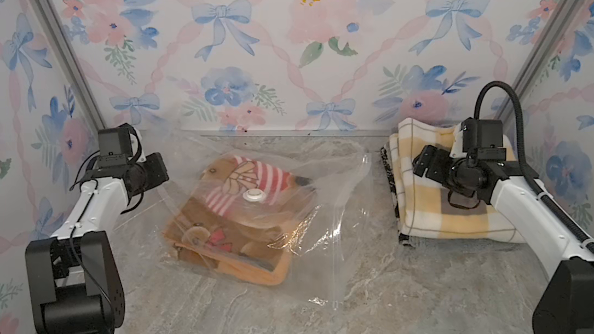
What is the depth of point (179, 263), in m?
0.941
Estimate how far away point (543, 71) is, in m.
1.053
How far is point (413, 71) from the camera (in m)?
1.112
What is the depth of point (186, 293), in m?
0.922
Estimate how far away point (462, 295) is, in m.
0.922
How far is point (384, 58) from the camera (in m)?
1.076
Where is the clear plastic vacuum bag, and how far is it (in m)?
(280, 217), 0.849 m
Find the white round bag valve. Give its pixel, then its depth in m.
(249, 195), 0.925 m
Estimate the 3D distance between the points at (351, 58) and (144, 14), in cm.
53.2
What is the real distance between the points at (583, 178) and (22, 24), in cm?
128.5
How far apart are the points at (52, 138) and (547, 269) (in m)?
1.045
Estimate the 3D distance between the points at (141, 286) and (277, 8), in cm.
72.3
